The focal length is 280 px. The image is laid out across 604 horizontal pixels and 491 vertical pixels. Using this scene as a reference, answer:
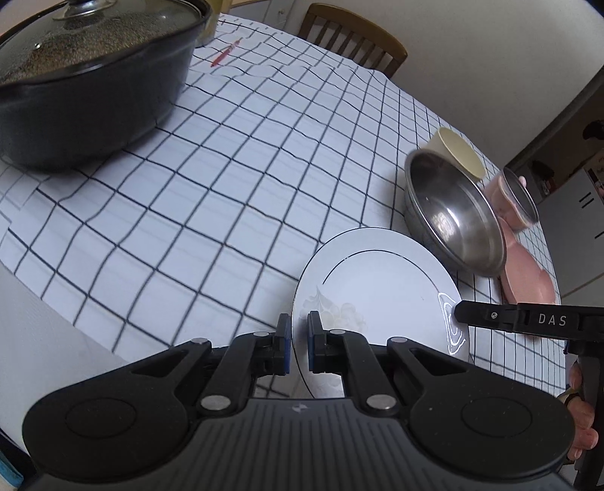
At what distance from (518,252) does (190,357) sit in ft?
1.720

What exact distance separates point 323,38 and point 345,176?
1.029 m

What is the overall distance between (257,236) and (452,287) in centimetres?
17.7

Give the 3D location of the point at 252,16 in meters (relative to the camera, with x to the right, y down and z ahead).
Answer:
(-0.137, -0.700, 0.617)

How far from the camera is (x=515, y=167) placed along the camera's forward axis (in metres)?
2.375

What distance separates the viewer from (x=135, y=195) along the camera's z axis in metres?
0.219

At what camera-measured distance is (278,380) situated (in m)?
0.194

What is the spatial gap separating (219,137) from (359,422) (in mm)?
301

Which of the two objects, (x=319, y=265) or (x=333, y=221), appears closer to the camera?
(x=319, y=265)

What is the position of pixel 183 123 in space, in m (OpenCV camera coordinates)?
(-0.130, -0.145, 0.277)

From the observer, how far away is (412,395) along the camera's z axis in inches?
2.66

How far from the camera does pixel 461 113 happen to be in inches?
40.68

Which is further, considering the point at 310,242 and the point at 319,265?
the point at 310,242

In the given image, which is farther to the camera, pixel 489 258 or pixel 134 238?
pixel 489 258

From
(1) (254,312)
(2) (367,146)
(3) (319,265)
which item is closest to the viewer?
(3) (319,265)

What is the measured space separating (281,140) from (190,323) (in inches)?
9.03

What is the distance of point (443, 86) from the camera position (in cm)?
96.6

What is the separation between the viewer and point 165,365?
78 millimetres

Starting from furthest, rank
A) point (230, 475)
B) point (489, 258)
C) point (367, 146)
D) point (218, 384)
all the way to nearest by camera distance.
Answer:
point (367, 146)
point (489, 258)
point (218, 384)
point (230, 475)

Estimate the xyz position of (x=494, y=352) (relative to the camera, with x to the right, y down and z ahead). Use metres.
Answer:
(0.259, 0.133, 0.291)

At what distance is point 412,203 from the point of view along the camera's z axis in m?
0.276

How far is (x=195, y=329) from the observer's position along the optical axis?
0.621ft

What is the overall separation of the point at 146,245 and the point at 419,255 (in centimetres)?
22.1
